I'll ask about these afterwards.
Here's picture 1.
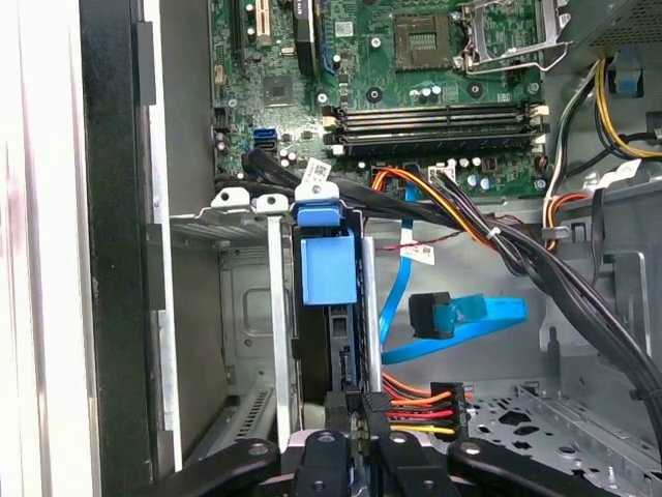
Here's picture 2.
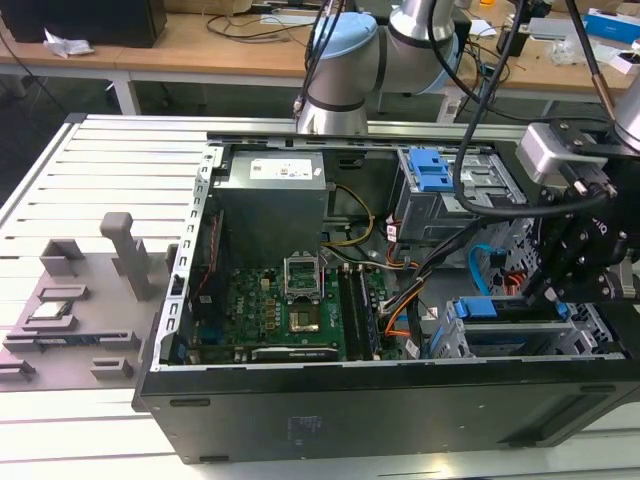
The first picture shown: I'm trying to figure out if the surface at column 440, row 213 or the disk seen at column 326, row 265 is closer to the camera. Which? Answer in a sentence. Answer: Between the surface at column 440, row 213 and the disk seen at column 326, row 265, the lens is nearest to the disk seen at column 326, row 265.
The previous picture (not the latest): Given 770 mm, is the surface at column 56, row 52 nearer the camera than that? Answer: yes
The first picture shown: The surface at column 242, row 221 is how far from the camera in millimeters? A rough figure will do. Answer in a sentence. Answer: The surface at column 242, row 221 lies at roughly 195 mm from the camera.
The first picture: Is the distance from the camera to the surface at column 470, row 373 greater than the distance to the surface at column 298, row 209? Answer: yes
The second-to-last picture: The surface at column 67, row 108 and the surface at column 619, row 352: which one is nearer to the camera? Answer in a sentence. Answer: Measured from the camera, the closer of the surface at column 67, row 108 and the surface at column 619, row 352 is the surface at column 619, row 352.
